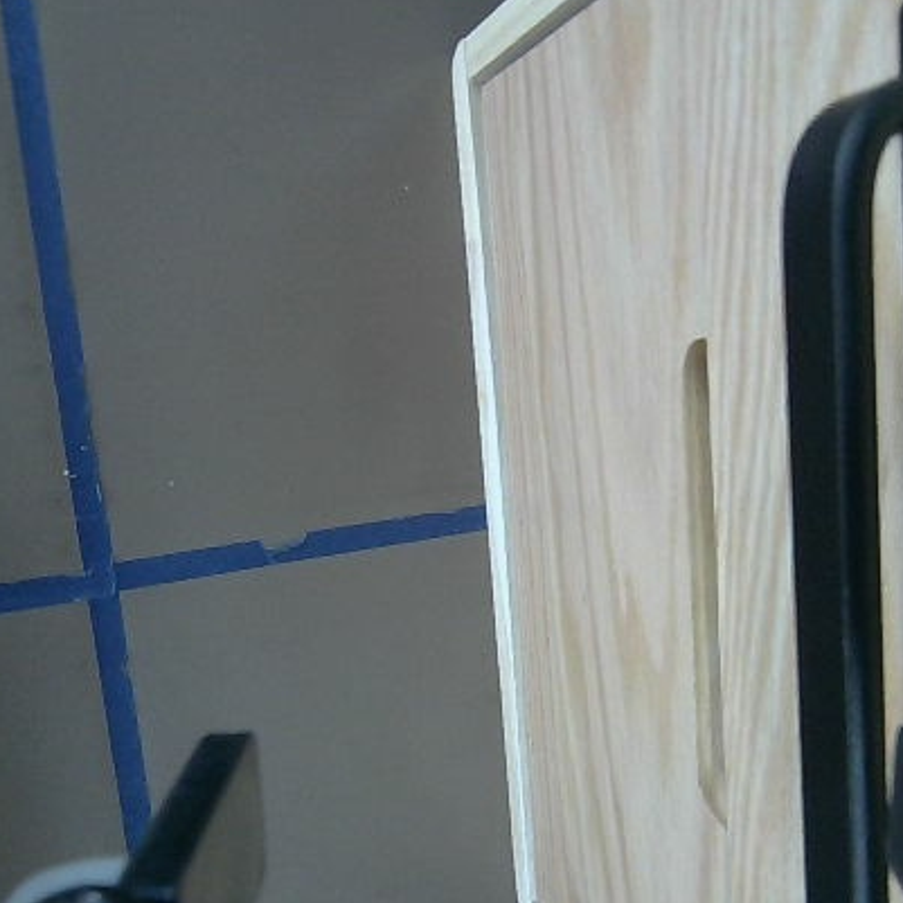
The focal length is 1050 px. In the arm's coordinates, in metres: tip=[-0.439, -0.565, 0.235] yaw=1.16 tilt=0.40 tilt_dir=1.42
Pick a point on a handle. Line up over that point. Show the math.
Handle: pixel (836, 156)
Spot straight below the gripper: (295, 552)
Error right in the image ≈ 0.030 m
Error up in the image ≈ 0.086 m
Image right, in the arm's axes = (cos(yaw), sin(yaw)) = (cos(1.16), sin(1.16)) = (0.399, 0.917)
Image up, in the arm's axes = (-sin(yaw), cos(yaw)) = (-0.917, 0.399)
Move = error right × image right + error up × image up = 0.030 × (0.399, 0.917) + 0.086 × (-0.917, 0.399) = (-0.067, 0.062) m
New position = tip + move = (-0.439, -0.565) + (-0.067, 0.062) = (-0.506, -0.503) m
Distance to move = √((-0.067)² + 0.062²) = 0.091 m
Lined up already (within 0.02 m)? 0.091 ≥ 0.02, so no
